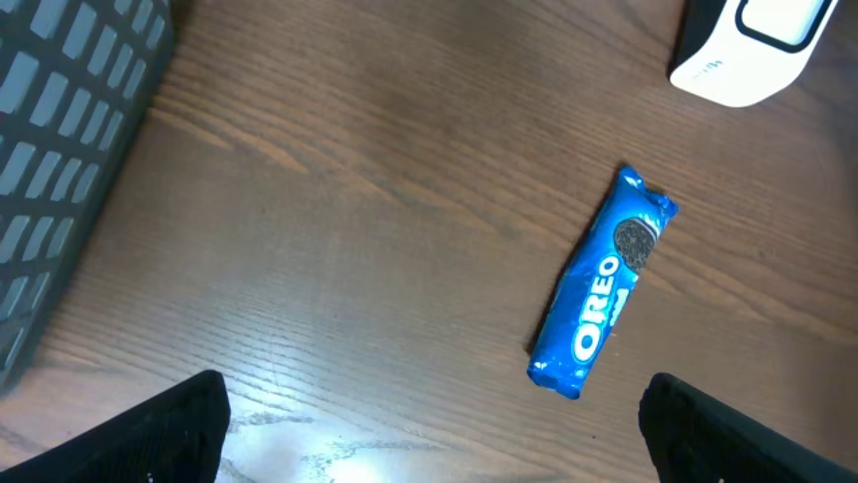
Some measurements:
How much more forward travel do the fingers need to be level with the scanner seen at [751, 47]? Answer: 306 mm
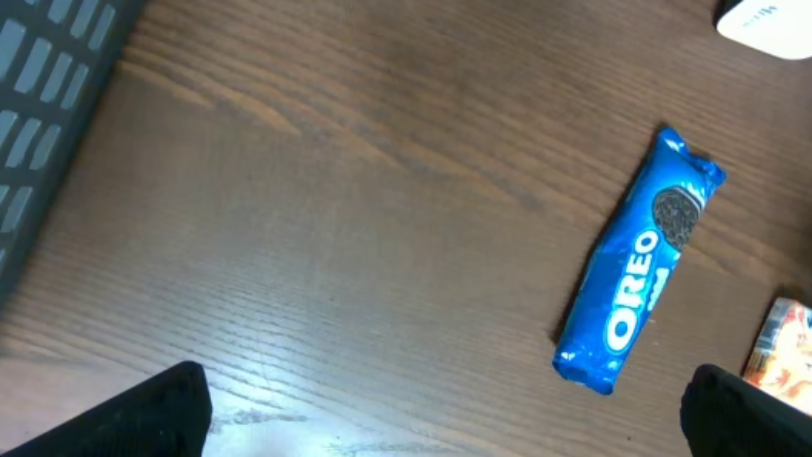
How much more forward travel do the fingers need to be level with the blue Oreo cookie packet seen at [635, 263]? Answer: 229 mm
